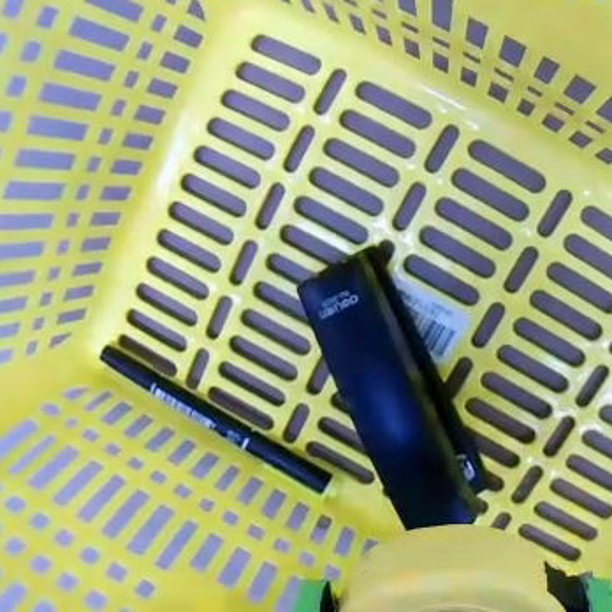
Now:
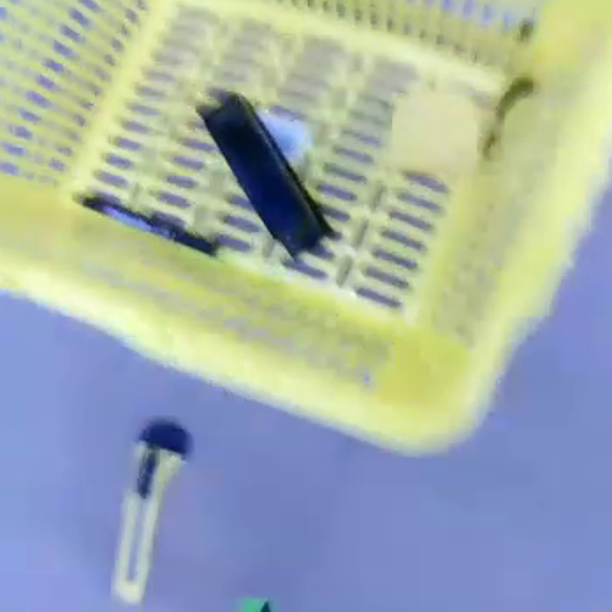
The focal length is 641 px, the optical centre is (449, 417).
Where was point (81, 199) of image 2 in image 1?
[109, 354]
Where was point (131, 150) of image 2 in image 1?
[186, 291]
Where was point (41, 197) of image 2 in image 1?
[50, 369]
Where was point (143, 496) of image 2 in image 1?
out of view
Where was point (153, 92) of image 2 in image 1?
[216, 198]
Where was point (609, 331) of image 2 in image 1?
out of view
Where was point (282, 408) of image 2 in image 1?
out of view
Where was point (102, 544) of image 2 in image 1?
out of view
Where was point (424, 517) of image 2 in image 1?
out of view
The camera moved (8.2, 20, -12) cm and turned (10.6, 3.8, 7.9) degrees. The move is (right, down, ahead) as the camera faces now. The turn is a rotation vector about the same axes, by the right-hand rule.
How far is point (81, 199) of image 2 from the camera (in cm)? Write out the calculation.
Same point in image 1: (109, 354)
Lens distortion: too large to triangulate
Estimated depth ≈ 38.8 cm
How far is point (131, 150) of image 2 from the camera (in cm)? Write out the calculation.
Same point in image 1: (186, 291)
Lens distortion: too large to triangulate
Estimated depth ≈ 38.9 cm
